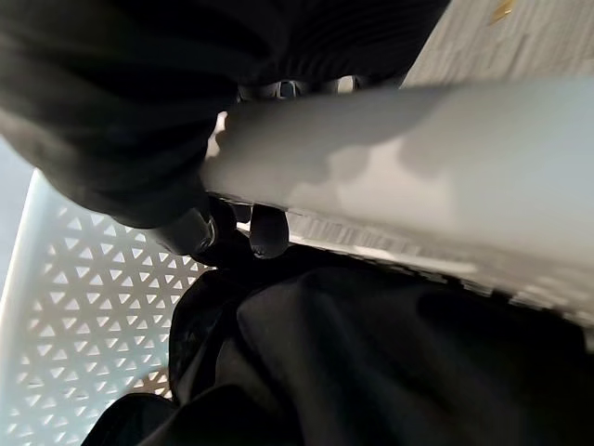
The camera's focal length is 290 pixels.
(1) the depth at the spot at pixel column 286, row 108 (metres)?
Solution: 0.087 metres
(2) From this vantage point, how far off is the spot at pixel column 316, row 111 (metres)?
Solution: 0.082 metres
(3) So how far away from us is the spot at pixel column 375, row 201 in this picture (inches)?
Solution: 2.9 inches
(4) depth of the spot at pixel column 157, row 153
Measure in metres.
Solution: 0.063 metres
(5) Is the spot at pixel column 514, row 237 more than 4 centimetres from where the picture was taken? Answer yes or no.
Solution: yes
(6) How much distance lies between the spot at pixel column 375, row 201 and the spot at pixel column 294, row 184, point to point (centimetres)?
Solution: 2.3 centimetres
